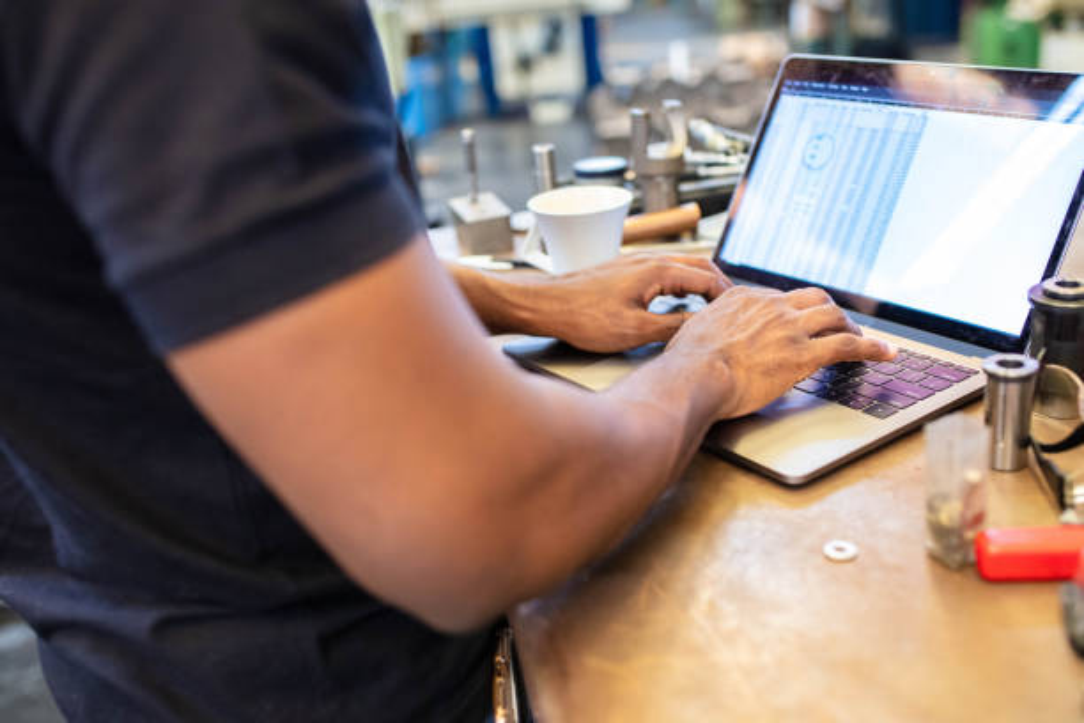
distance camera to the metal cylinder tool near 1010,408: 42.5 in
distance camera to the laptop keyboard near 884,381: 47.5 in
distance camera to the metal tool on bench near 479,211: 68.1 in
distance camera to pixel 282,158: 31.8 in
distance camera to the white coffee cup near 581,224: 57.3 in
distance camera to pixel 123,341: 37.2 in
